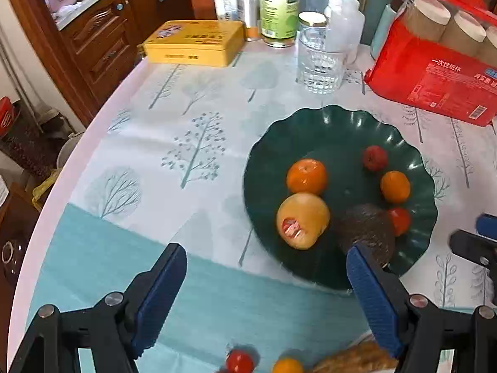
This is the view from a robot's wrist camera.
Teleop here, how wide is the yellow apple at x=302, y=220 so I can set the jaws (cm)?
5.5 cm

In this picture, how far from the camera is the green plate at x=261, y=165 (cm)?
30.8 cm

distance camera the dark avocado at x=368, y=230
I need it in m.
0.225 m

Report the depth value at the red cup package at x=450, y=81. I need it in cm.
30.3 cm

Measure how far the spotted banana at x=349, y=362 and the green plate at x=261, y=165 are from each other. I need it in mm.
239 mm

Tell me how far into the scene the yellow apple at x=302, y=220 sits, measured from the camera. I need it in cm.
23.9 cm

